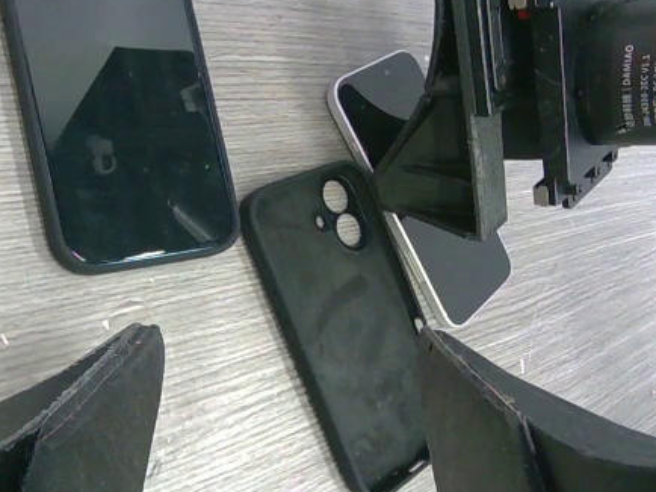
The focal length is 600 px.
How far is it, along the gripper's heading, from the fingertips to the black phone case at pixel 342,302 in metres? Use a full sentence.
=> Along where the gripper points, the separation between its tips and the black phone case at pixel 342,302 is 0.088m.
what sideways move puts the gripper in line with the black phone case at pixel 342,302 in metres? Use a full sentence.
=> The left/right gap between the gripper fingers and the black phone case at pixel 342,302 measures 0.023m right.
